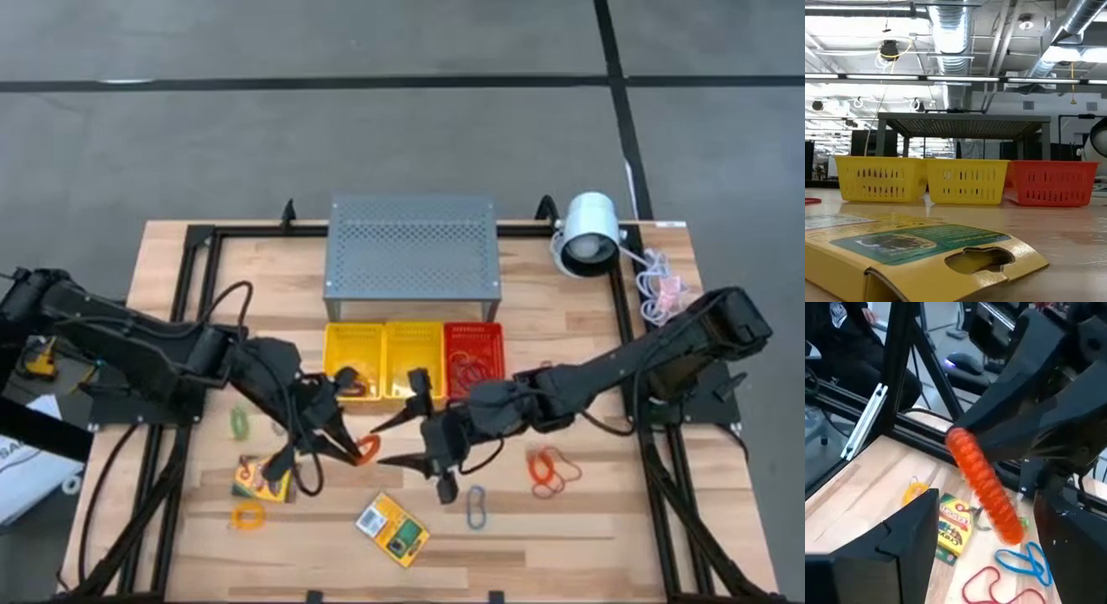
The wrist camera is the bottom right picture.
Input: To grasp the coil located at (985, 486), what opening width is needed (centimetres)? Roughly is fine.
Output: 1 centimetre
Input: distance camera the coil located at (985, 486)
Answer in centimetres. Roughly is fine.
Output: 10 centimetres
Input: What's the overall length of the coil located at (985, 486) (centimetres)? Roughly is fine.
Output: 5 centimetres
